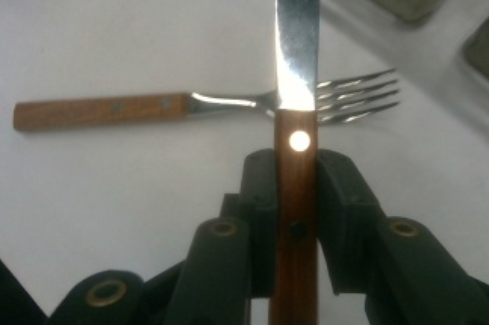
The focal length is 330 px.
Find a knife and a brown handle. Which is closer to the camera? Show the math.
Knife: at (294, 300), depth ≈ 8.4 cm
Brown handle: at (58, 114), depth ≈ 17.5 cm
Depths: 8.4 < 17.5
Closer: knife
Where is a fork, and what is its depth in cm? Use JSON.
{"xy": [351, 97], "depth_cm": 17.4}
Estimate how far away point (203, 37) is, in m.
0.190
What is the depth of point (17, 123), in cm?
17.7
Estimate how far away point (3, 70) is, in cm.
19.7
